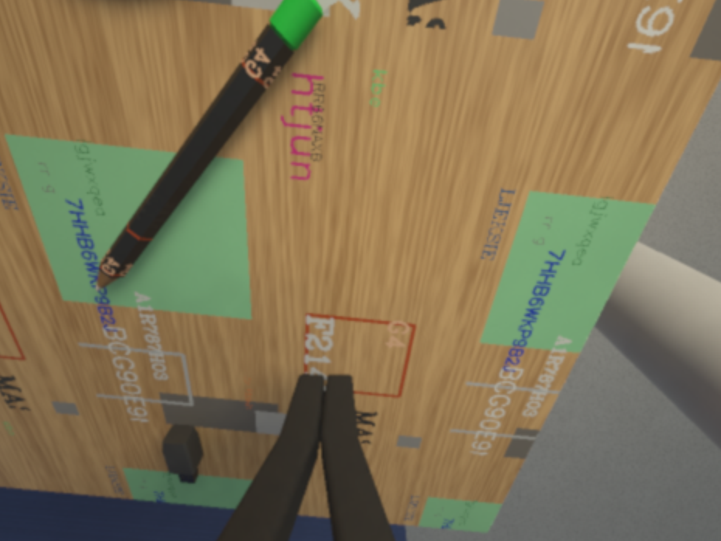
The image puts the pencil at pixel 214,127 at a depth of 10.3 cm.
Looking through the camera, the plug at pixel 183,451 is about 16.4 cm away.
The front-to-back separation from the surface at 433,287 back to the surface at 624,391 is 101.3 cm.
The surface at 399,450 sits 17.9 cm from the camera.
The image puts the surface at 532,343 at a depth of 14.6 cm.
